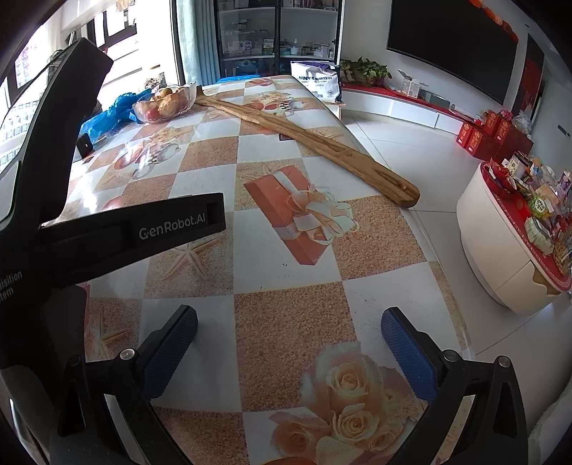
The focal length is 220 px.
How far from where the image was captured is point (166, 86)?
919 mm

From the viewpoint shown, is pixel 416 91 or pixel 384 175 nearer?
pixel 384 175

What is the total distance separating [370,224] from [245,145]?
0.521 ft

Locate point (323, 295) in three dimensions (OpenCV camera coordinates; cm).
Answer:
(2.0, 2.9, 12.1)

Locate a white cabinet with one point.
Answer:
(501, 250)

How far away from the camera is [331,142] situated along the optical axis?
20.3 centimetres

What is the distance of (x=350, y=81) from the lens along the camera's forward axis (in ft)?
4.76

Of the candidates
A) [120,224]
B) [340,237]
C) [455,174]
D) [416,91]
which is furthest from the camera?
[416,91]

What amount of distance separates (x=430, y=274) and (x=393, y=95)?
196.6 cm

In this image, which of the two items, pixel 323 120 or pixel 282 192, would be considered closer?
pixel 282 192

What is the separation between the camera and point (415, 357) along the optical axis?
6.9 centimetres

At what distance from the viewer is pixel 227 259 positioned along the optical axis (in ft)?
0.44

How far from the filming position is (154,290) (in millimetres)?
119

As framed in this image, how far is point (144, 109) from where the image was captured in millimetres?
254

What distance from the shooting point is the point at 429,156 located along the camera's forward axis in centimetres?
132.4

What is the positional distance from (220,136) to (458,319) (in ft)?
0.96

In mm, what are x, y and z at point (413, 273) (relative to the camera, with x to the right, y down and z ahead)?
(80, 18, 124)

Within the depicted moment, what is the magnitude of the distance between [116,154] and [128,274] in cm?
24.0
